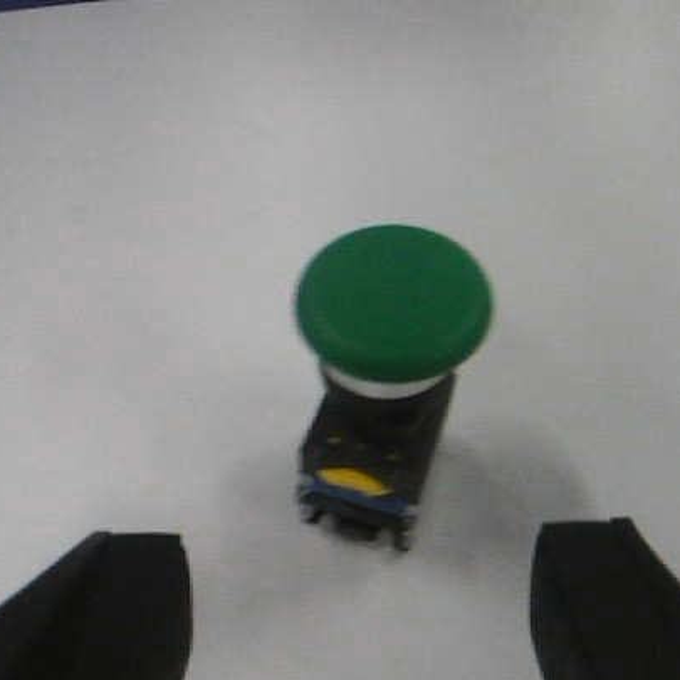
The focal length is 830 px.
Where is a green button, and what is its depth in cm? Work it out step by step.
Position in the image: (393, 303)
Opposite edges: (298, 303), (491, 303)
Size in the image = 491 − 298 = 193 px
Actual size ≈ 3.7 cm
Distance = focal length × actual size ÷ size in the image = 830 × 3.7 ÷ 193 = 15.9 cm
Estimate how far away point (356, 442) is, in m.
0.180
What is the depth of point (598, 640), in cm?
8.6
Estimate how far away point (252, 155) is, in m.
0.296
